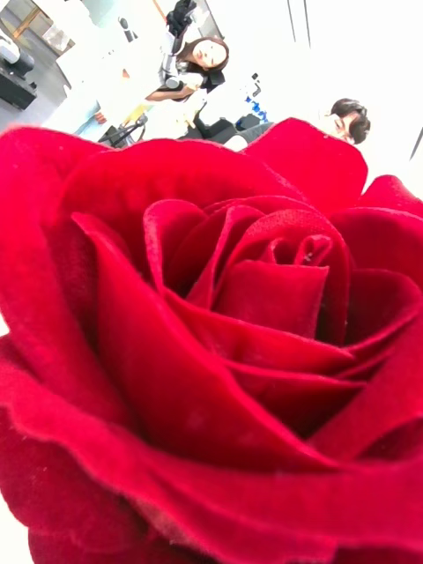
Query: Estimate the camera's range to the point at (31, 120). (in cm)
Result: about 312.6 cm
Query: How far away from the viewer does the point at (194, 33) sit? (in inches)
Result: about 78.4 in
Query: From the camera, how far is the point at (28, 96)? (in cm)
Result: about 302.8 cm
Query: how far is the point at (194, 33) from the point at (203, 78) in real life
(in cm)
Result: about 23.6 cm
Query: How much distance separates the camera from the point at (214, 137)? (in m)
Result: about 2.072 m
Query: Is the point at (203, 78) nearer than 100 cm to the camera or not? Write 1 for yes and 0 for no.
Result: 0
